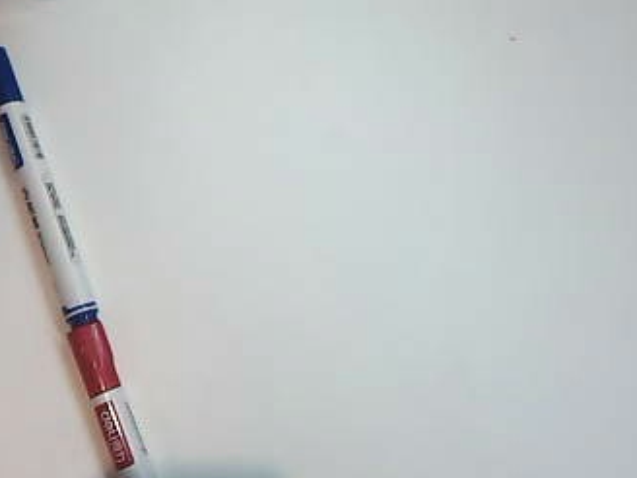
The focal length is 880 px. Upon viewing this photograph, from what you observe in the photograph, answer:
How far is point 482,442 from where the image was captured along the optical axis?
1.451 ft

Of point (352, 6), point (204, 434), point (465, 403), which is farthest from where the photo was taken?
point (352, 6)

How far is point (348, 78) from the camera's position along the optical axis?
475mm

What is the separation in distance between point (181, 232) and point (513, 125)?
195 mm

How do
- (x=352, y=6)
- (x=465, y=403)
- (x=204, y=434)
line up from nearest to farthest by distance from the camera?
(x=204, y=434)
(x=465, y=403)
(x=352, y=6)

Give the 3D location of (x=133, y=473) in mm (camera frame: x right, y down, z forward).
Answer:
(-79, 100, 380)

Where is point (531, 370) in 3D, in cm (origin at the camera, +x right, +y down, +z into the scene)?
(10.4, 6.4, 45.9)

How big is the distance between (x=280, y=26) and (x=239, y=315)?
0.525 ft

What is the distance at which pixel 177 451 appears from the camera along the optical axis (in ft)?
1.32

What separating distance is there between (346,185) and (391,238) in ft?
0.11

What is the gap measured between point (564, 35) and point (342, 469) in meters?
0.28

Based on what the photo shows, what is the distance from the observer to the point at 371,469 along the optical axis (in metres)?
0.42

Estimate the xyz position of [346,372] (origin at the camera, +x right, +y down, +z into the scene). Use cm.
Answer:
(1.3, 6.3, 43.3)

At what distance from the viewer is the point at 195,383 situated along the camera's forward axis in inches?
16.18

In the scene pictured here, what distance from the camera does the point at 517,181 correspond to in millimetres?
486

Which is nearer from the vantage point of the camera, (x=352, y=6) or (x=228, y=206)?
(x=228, y=206)

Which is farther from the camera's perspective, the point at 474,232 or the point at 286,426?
the point at 474,232

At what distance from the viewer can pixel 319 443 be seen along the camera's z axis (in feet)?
1.38

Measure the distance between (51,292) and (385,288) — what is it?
16.3 centimetres

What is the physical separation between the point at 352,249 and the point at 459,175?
75 millimetres

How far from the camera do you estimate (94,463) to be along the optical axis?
389 mm

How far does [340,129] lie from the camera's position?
18.33 inches
